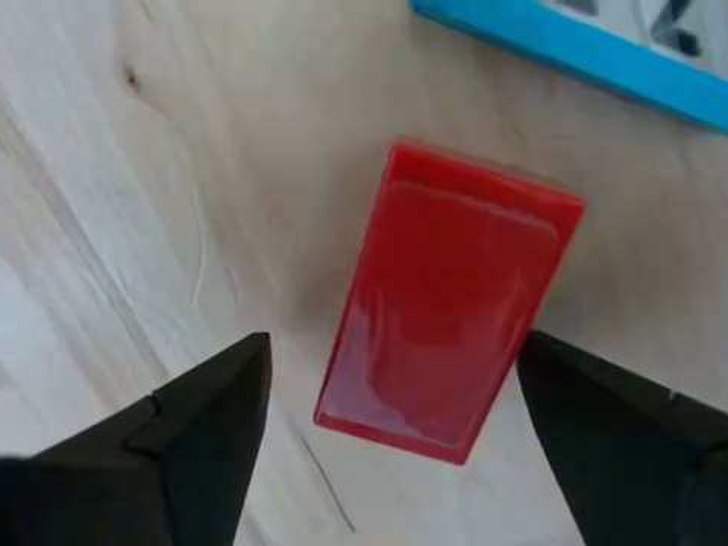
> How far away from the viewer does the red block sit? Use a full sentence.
In this image, the depth of the red block is roughly 9.0 centimetres.
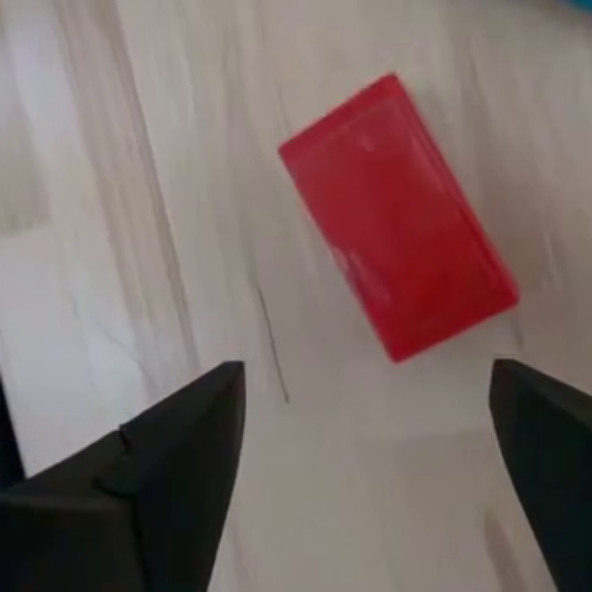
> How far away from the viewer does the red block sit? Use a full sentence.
In this image, the depth of the red block is roughly 12.6 centimetres.
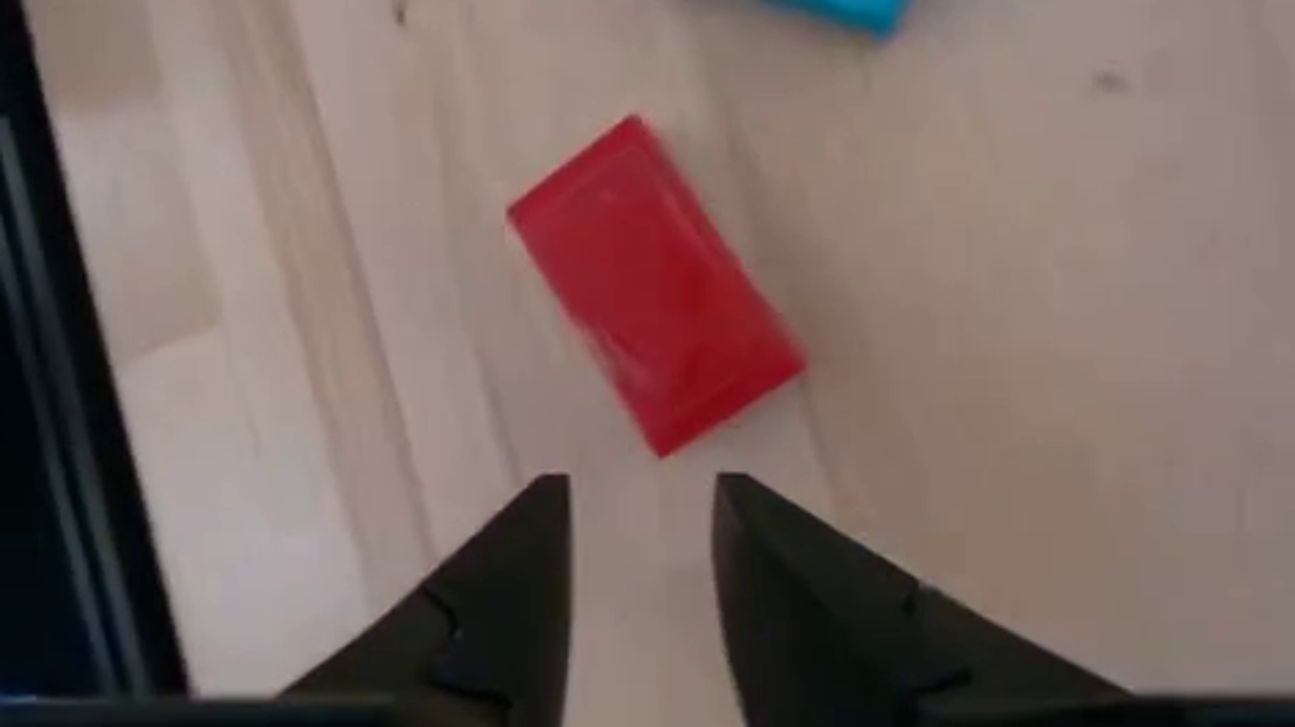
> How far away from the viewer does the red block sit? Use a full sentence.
In this image, the depth of the red block is roughly 17.6 centimetres.
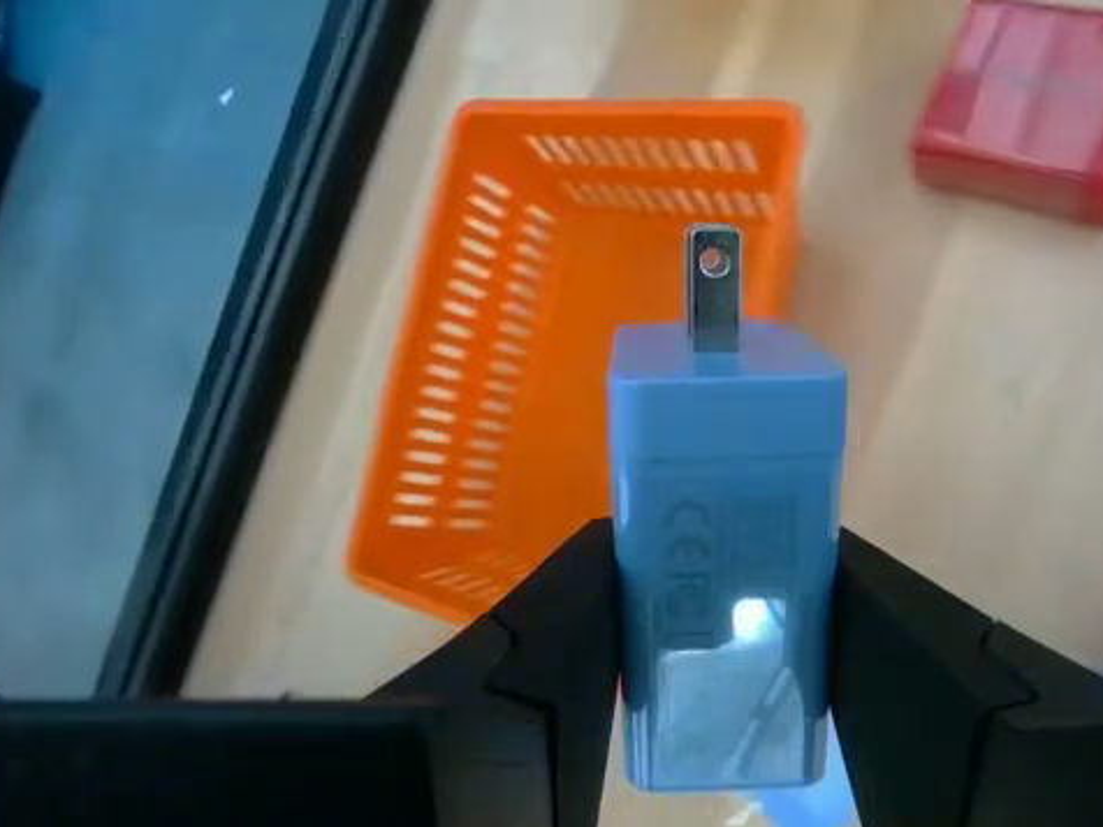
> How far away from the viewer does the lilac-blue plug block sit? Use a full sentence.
In this image, the depth of the lilac-blue plug block is roughly 8.6 centimetres.
